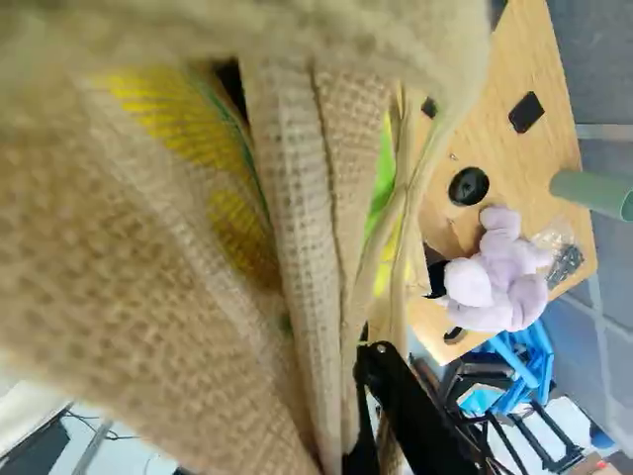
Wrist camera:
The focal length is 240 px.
Distance of the spot at pixel 532,345 from the lens?
[A] 73 cm [B] 110 cm [C] 164 cm
Answer: [C] 164 cm
Estimate, in the real 3D scene, the distance from the green cup seen at 593,192 to the spot at pixel 521,142.
[A] 18 cm [B] 10 cm
Answer: [A] 18 cm
I'm trying to tell which is farther from the camera, the spot at pixel 451,413 or the green cup seen at 593,192.
[A] the spot at pixel 451,413 [B] the green cup seen at 593,192
Answer: [A] the spot at pixel 451,413
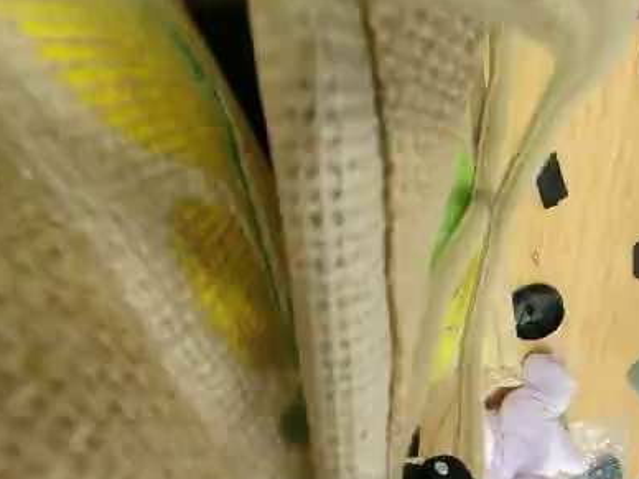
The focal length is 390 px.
Distance of the spot at pixel 517,461 from the lens?
[A] 50 cm [B] 478 cm [C] 226 cm [D] 106 cm
Answer: [A] 50 cm
Estimate, in the real 3D scene, the distance from the spot at pixel 557,430 to the spot at pixel 578,356.
[A] 9 cm [B] 13 cm
Answer: [B] 13 cm
I'm trying to tell which is farther from the camera, the spot at pixel 564,257 or the spot at pixel 618,443.
[A] the spot at pixel 564,257 [B] the spot at pixel 618,443
Answer: [B] the spot at pixel 618,443
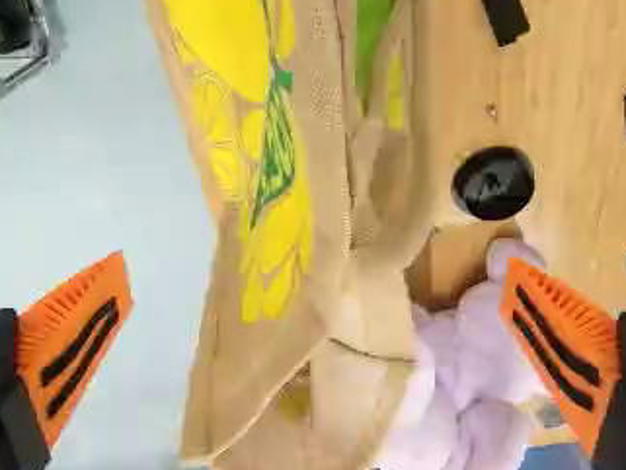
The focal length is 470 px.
Distance of the spot at pixel 78,71 from the lens?
[A] 71 cm [B] 47 cm [C] 108 cm
Answer: [C] 108 cm
Estimate, in the real 3D scene, the distance from the spot at pixel 127,443 to the spot at pixel 78,71.
[A] 157 cm [B] 331 cm [C] 698 cm [D] 75 cm
Answer: [A] 157 cm
I'm trying to tell which is farther from the camera, the spot at pixel 127,443 or the spot at pixel 615,24.
[A] the spot at pixel 615,24 [B] the spot at pixel 127,443
Answer: [B] the spot at pixel 127,443
